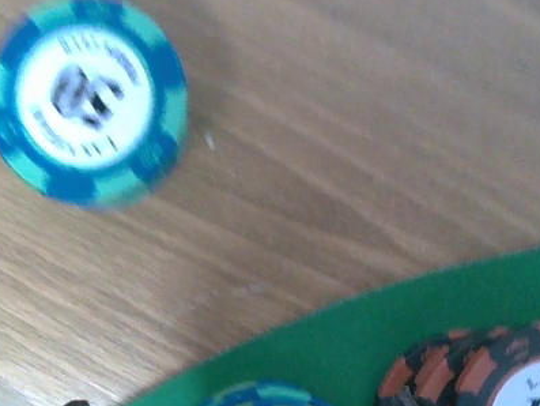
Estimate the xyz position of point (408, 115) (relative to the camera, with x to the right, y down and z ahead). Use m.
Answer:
(0.031, -0.019, 0.122)

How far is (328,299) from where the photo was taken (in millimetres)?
119

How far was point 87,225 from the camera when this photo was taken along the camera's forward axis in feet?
0.39

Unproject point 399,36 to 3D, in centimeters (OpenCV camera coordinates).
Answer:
(2.8, -3.7, 12.2)

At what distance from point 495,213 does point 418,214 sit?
0.02 meters

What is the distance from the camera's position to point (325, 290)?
0.392ft

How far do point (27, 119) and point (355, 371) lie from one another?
87mm

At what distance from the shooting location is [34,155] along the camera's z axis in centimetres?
10.3

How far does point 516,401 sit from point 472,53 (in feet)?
0.24

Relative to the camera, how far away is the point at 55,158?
0.339 ft

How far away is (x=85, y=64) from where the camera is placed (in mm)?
104

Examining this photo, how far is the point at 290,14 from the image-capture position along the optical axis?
0.12m

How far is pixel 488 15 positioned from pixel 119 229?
95 mm

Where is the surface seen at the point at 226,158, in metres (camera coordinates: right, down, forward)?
(-0.010, -0.010, 0.121)

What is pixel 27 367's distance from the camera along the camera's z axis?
0.388 feet

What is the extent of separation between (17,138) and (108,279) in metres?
0.04

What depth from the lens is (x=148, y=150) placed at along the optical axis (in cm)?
10.3

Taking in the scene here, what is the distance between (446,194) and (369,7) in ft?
0.15
